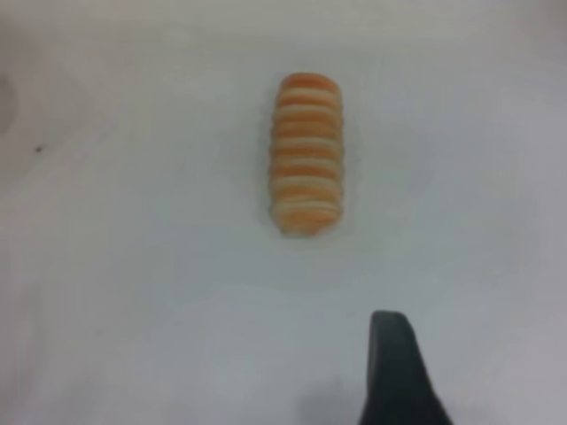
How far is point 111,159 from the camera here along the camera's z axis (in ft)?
1.55

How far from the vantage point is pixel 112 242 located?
451 millimetres

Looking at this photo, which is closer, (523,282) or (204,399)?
(204,399)

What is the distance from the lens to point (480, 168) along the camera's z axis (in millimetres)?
483

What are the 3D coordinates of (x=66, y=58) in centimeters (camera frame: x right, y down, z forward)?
(-19.6, -14.6, 50.3)

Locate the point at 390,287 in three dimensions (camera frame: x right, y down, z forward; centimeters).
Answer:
(9.2, 5.9, 44.7)

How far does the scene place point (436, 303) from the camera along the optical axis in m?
0.44

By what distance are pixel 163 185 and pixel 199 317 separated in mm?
119

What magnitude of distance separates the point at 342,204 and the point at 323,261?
5.4cm

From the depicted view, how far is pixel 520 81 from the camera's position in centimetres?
51.2

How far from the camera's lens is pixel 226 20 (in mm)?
523

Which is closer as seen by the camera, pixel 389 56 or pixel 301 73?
pixel 301 73

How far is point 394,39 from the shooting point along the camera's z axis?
0.52m

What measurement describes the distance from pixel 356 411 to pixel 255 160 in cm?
22.4

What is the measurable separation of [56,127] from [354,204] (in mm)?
272

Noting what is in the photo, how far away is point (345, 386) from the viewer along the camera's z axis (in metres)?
0.42

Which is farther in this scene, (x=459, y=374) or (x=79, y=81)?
(x=79, y=81)

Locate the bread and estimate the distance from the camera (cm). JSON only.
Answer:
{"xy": [305, 152], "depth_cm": 43.9}
